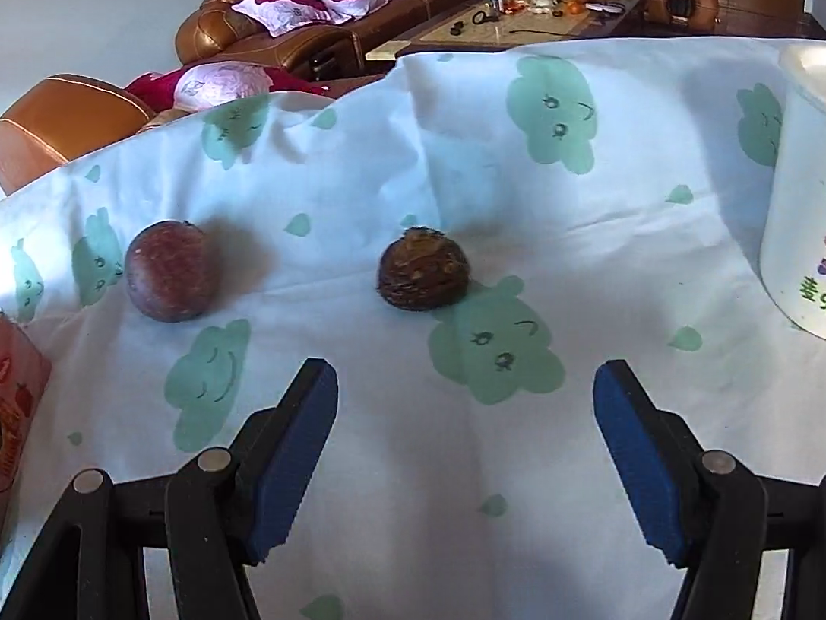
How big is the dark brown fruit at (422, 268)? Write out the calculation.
Real span ~ 3.8 cm
Endpoints: (378, 268), (469, 268)
Span in pixels = 469 - 378 = 91 px
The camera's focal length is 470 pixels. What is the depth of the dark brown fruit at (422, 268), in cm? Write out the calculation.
Depth = focal length * real span / span in pixels = 470 * 3.8 / 91 = 19.6 cm
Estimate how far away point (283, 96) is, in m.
0.260
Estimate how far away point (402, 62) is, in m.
0.239
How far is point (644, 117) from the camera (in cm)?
21.5
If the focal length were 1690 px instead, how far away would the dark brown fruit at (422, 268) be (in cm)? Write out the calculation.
Depth = focal length * real span / span in pixels = 1690 * 3.8 / 91 = 70.6 cm
